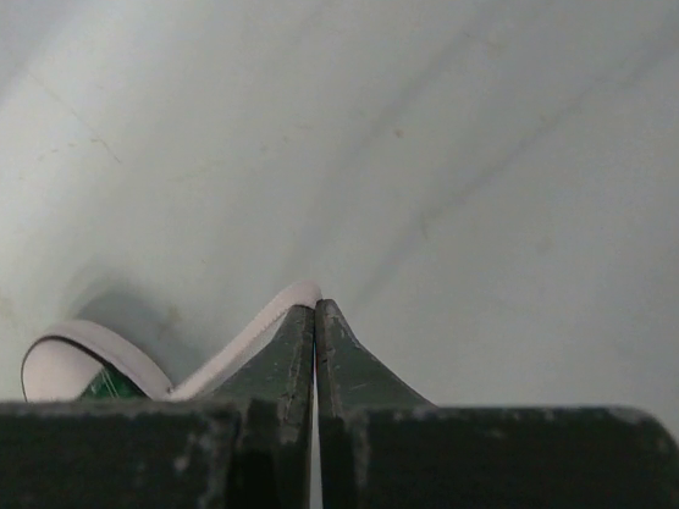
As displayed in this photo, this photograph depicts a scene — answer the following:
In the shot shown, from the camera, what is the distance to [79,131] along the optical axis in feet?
1.199

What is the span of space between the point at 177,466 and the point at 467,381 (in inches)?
11.59

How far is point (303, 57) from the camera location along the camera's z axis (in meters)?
0.329

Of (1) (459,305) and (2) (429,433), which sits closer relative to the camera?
(2) (429,433)

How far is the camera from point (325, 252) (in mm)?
326

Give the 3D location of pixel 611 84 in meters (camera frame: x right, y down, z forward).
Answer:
(0.149, -0.093, 0.292)

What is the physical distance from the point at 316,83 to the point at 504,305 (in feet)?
0.576

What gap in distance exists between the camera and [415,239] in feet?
1.032

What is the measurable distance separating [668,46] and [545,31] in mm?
64

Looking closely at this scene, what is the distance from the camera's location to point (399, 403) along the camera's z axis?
78 millimetres

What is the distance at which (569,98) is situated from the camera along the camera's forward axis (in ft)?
0.972

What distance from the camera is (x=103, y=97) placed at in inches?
14.23

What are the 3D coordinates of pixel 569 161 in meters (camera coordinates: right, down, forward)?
(0.128, -0.052, 0.296)

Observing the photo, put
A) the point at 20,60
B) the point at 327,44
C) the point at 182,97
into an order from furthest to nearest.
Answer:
the point at 20,60
the point at 182,97
the point at 327,44

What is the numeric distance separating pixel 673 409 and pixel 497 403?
0.089m

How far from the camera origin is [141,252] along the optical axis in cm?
35.5

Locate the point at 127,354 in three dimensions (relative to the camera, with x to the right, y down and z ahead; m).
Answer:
(-0.137, 0.065, 0.334)

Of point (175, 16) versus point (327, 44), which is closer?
point (327, 44)

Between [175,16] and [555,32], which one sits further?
[175,16]

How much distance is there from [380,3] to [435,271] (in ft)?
0.547

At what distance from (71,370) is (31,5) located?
27.1 centimetres

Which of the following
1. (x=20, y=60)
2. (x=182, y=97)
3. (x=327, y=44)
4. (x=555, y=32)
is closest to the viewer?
(x=555, y=32)

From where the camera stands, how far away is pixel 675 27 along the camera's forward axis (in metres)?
0.285
